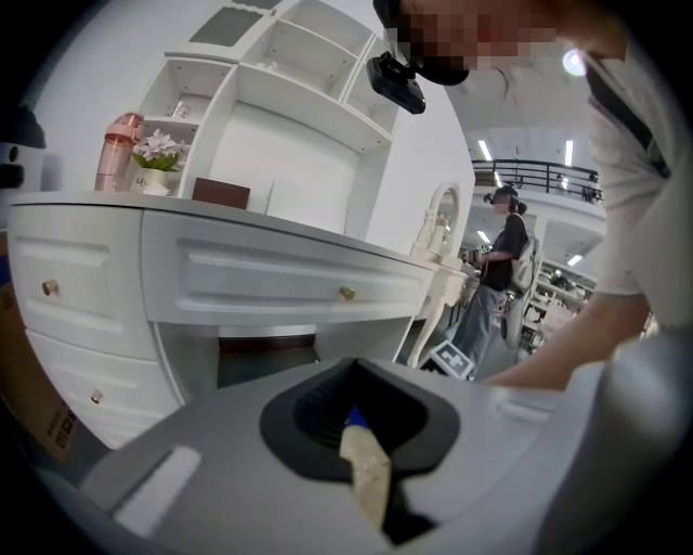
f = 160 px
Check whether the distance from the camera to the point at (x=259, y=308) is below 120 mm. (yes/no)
no

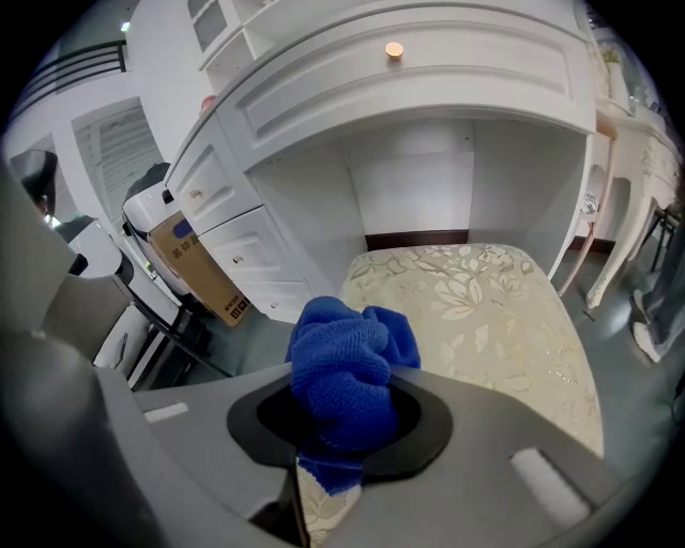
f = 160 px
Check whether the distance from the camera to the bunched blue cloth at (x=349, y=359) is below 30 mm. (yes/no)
no

